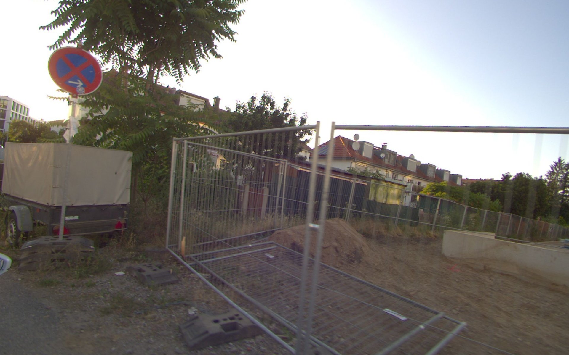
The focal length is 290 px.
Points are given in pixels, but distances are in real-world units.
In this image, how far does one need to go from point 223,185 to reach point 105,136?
3.21 meters

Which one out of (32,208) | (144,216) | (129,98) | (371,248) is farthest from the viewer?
(371,248)

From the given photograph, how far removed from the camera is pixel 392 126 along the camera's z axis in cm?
197

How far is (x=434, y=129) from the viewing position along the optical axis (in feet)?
6.08

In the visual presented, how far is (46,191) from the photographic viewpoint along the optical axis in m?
4.16

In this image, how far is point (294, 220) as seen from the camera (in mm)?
9020

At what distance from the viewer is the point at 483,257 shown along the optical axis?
7.92 metres

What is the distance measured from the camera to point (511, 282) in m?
7.05

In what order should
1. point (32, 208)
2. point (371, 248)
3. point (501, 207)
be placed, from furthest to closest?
point (501, 207) → point (371, 248) → point (32, 208)

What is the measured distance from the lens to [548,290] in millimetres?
6802

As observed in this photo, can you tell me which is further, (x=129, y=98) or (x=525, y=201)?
(x=525, y=201)

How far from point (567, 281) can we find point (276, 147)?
31.1 ft

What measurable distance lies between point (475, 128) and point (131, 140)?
528cm

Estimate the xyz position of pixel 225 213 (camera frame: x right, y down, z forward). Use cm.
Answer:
(-173, 78, 842)

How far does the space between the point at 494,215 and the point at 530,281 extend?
18201mm

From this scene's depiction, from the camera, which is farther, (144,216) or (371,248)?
(371,248)

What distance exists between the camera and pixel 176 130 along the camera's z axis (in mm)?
5775

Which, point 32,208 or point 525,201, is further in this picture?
point 525,201

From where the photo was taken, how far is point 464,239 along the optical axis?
8269mm

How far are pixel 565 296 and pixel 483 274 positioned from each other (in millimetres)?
1532

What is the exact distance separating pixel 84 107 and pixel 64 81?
1906 millimetres

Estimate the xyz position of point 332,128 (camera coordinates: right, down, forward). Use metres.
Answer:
(0.35, -0.41, 2.19)

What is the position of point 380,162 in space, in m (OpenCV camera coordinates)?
(12.10, -2.83, 37.53)
